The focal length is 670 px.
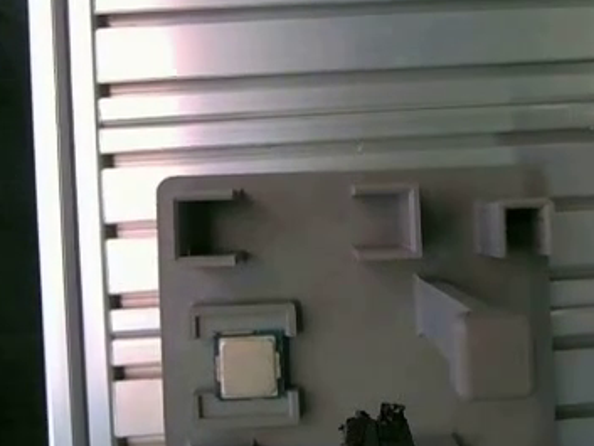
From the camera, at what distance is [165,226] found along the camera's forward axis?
375 mm

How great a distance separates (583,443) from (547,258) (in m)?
0.11

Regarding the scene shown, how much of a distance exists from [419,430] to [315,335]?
0.08 m

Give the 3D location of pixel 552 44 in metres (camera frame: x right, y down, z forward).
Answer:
(0.149, -0.104, 0.373)

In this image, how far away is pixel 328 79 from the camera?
1.241ft

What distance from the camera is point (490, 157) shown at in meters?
0.38

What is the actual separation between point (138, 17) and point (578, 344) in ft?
1.03

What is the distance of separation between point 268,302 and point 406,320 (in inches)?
3.06

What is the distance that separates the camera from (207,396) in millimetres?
368

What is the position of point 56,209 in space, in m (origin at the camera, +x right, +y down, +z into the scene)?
(-0.135, -0.008, 0.383)

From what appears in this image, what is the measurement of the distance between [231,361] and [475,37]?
227 millimetres

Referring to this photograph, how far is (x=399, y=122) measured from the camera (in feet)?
1.24

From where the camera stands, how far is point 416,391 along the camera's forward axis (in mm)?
374

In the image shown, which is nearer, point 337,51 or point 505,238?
point 505,238

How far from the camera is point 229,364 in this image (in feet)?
1.19

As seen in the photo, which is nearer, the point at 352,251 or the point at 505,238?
the point at 505,238

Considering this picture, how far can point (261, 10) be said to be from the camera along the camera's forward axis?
0.38 metres

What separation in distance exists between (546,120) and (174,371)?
0.26 m

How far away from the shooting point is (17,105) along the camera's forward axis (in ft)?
4.10

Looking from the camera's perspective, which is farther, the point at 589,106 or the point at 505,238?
the point at 589,106

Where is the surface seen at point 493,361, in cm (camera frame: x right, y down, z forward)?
(6.9, 4.8, 23.2)
